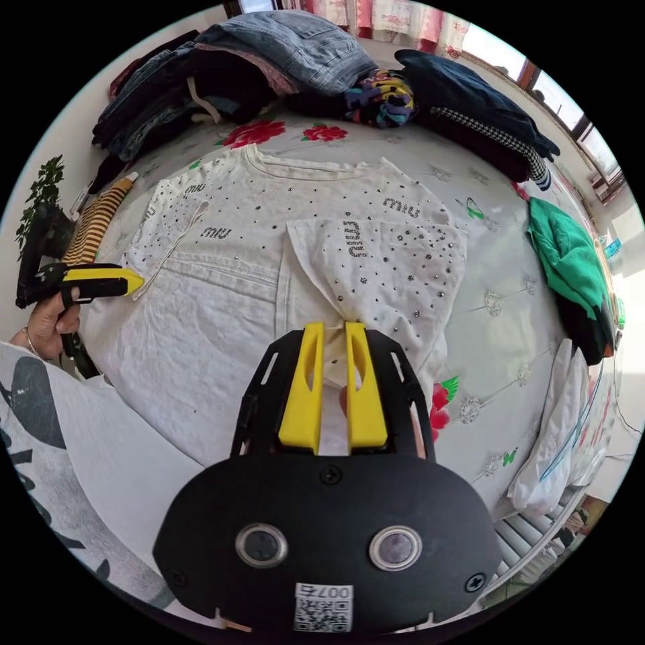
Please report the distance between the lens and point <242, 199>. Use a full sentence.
In this image, the depth of point <242, 199> is roughly 20.6 centimeters.
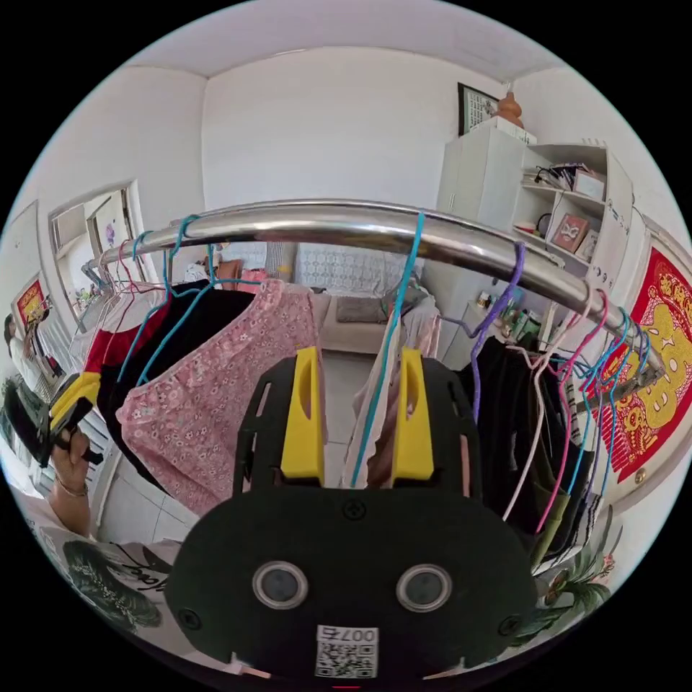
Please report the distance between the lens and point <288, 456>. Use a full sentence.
In this image, the depth of point <288, 456> is roughly 6.3 centimeters.
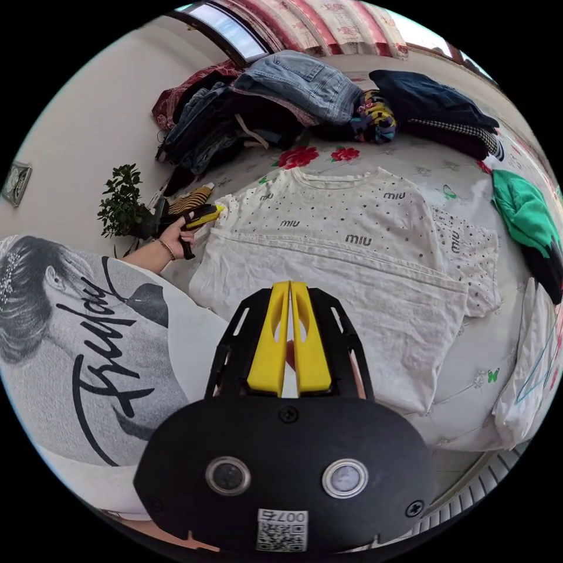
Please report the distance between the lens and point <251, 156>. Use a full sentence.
In this image, the depth of point <251, 156> is roughly 53.5 centimeters.
